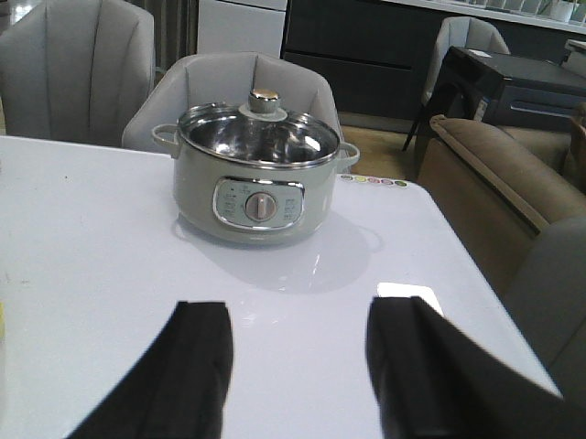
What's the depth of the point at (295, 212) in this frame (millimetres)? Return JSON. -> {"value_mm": 610}
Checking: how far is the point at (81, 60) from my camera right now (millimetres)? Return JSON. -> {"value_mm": 1421}
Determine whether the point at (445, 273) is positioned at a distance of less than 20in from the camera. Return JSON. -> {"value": false}
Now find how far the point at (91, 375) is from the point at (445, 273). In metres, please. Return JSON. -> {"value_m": 0.488}
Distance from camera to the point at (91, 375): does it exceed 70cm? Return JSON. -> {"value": false}
